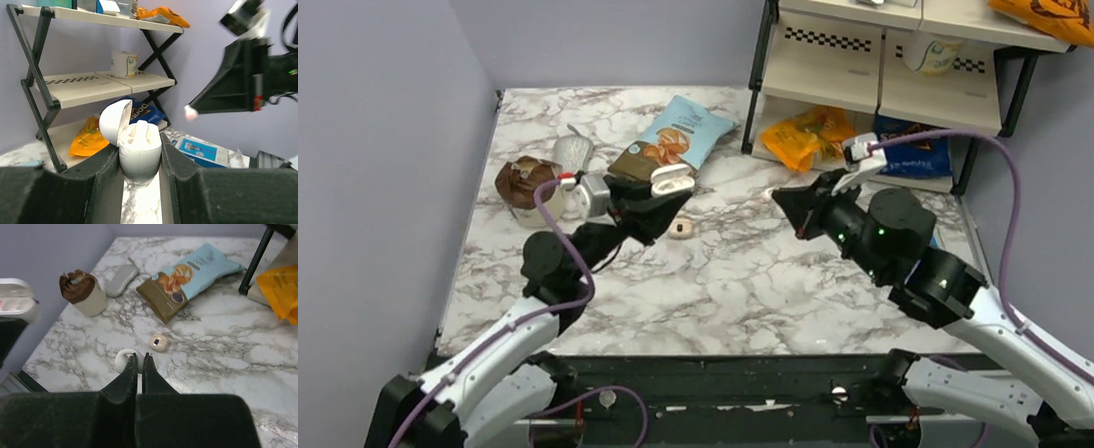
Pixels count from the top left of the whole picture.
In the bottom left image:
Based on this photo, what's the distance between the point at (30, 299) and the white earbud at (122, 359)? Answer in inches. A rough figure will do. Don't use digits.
Five inches.

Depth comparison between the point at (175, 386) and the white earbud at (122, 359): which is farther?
The point at (175, 386).

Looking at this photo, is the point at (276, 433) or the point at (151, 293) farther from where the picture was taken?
The point at (151, 293).

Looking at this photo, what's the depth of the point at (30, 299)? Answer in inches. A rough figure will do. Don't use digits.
Eight inches.

